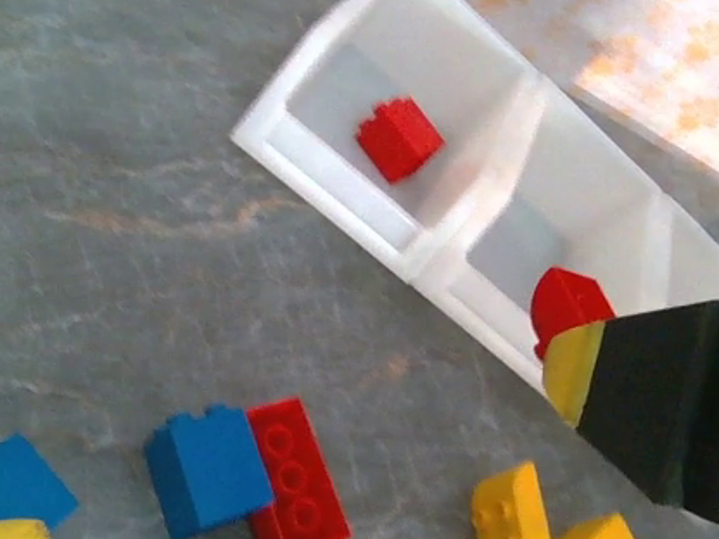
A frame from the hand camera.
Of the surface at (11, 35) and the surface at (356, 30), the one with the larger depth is the surface at (356, 30).
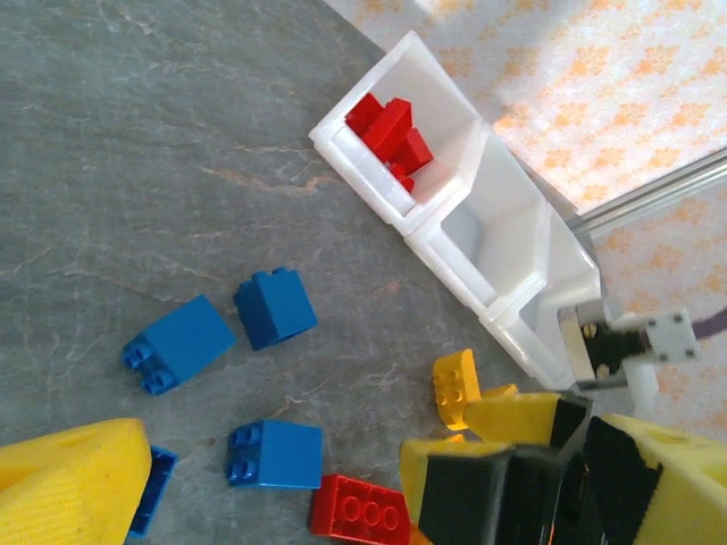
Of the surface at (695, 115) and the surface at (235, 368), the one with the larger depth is the surface at (695, 115).
